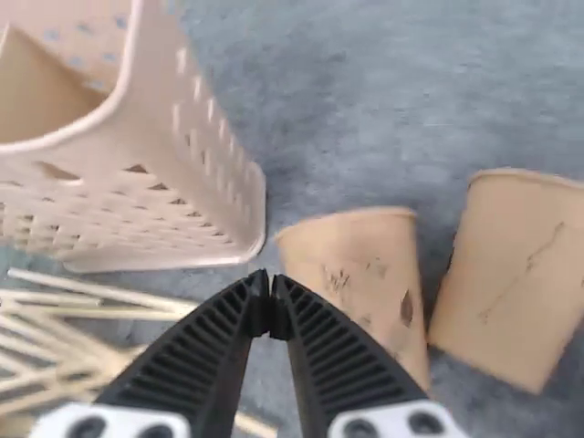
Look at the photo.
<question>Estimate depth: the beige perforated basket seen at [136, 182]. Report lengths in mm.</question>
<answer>Close to 154 mm.</answer>
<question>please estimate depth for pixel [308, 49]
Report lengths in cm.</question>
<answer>Estimated at 30.2 cm.</answer>
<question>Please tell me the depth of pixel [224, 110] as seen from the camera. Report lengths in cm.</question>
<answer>30.1 cm or so.</answer>
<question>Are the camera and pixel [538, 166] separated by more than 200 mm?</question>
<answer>Yes.</answer>
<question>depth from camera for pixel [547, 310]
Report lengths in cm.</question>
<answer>I'd say 16.6 cm.</answer>
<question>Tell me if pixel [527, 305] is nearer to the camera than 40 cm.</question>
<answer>Yes.</answer>
